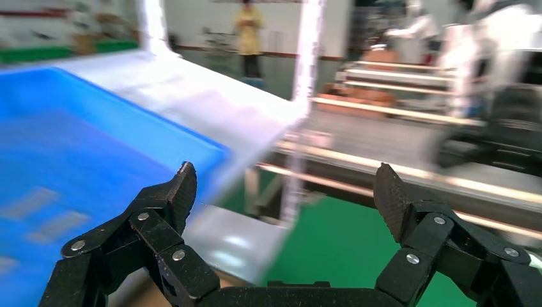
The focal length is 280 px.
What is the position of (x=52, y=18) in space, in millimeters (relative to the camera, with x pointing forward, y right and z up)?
(3739, -2969, 1872)

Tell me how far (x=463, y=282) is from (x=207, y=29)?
19.774 ft

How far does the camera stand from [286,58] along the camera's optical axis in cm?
552.3

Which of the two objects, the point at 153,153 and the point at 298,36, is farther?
the point at 298,36

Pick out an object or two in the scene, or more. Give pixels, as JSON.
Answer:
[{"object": "tray", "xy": [77, 128]}]

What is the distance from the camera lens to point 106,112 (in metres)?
0.432

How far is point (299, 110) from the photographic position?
65.2 cm

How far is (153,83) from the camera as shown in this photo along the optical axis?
65.6 centimetres

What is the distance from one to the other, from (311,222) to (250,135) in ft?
1.039

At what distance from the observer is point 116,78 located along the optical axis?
0.638 meters

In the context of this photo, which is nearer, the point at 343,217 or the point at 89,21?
the point at 343,217

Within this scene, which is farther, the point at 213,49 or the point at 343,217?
the point at 213,49

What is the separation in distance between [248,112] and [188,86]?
0.615ft

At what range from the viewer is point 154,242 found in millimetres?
95

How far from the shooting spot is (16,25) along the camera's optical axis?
344.2 cm

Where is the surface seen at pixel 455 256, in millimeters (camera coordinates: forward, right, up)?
(100, 67, -36)

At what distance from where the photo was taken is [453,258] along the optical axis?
101mm

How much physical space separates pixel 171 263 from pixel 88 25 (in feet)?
17.302
